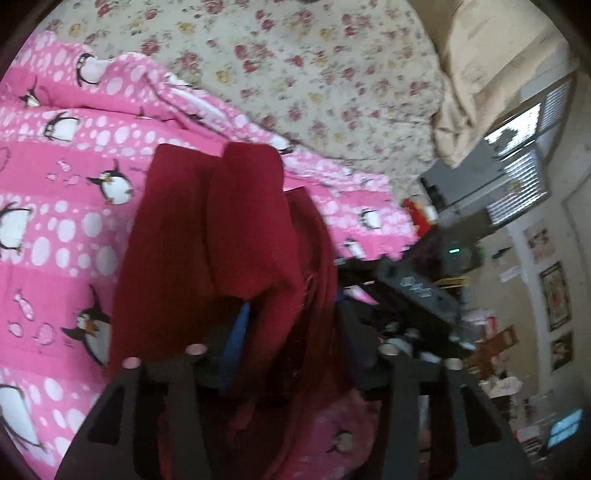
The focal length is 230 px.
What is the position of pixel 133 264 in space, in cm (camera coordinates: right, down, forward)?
(-11.1, 1.2, 12.6)

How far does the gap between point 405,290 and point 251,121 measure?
296 millimetres

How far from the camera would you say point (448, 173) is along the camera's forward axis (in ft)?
2.861

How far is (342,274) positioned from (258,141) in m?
0.248

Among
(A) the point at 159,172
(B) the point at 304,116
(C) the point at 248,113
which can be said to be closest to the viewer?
(A) the point at 159,172

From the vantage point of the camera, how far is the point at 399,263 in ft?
0.463

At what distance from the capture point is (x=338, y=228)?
408mm

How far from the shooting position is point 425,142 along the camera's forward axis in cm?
59.4

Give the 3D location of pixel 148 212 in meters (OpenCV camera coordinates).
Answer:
(-0.111, -0.027, 0.145)

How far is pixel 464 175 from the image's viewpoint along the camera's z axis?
0.835 metres

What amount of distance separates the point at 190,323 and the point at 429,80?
70.7 cm

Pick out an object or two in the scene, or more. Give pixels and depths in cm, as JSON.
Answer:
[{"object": "cream floral quilt", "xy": [332, 74], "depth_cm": 34.2}]

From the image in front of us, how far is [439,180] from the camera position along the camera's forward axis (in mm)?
889

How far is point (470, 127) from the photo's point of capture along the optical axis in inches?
20.86

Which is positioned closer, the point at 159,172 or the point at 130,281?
the point at 130,281

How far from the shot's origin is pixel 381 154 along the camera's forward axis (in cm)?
50.7

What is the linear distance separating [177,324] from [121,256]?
0.255 ft

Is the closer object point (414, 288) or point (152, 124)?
point (414, 288)
